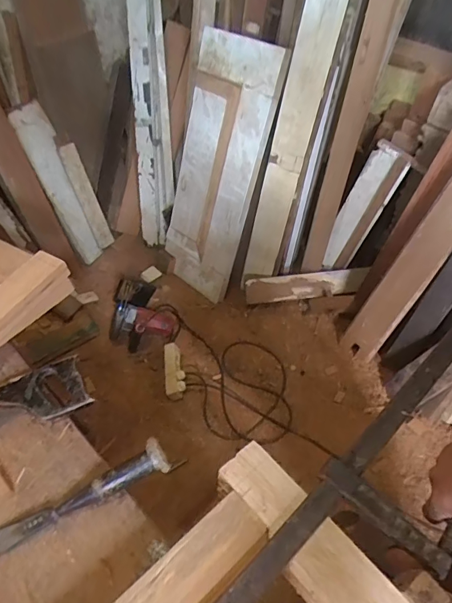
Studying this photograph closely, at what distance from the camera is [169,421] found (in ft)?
4.616

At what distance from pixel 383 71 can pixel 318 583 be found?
1.474 m

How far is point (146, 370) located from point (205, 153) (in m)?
0.767

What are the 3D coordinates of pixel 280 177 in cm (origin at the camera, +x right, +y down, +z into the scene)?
(17.7, -40.2, 142.1)

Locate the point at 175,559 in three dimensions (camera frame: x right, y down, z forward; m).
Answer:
(-0.056, 0.289, 0.488)

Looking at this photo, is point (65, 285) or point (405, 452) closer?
point (65, 285)

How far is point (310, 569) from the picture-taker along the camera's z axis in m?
0.483

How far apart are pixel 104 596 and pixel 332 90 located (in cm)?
121.9

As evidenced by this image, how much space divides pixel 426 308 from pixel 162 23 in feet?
4.173

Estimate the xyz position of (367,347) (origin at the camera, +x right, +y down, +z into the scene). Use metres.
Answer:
(0.493, 0.160, 1.517)

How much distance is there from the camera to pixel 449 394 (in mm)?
1340

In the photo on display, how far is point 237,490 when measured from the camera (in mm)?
534

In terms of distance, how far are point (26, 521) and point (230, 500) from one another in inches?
10.83

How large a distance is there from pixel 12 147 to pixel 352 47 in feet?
3.602

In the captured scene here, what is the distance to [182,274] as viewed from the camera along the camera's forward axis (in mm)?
1756

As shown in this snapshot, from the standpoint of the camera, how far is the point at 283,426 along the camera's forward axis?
140.4 centimetres

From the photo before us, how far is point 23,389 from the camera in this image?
0.661m

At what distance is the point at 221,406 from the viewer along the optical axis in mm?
1440

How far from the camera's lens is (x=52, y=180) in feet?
5.213

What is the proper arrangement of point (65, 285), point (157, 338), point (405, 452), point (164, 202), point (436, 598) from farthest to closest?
point (164, 202) > point (157, 338) > point (405, 452) > point (65, 285) > point (436, 598)

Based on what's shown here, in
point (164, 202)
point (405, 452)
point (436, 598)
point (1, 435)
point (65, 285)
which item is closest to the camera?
point (436, 598)

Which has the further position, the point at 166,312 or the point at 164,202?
the point at 164,202

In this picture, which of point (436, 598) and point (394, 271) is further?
point (394, 271)
